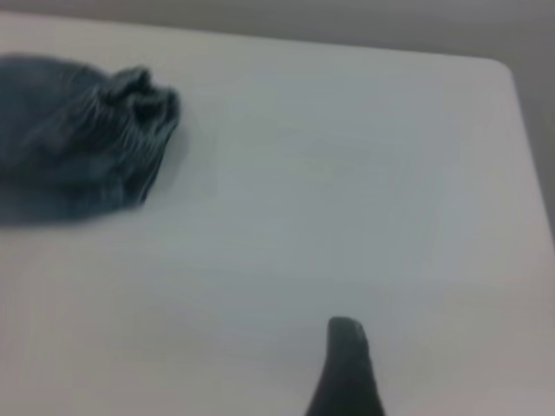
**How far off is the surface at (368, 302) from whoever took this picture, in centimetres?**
49.6cm.

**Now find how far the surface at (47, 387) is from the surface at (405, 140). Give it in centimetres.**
45.8cm.

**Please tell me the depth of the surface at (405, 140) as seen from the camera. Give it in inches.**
25.0in.

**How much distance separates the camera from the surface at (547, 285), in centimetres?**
51.4cm.

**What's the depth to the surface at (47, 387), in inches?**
17.2in.

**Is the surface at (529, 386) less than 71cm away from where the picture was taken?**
Yes.

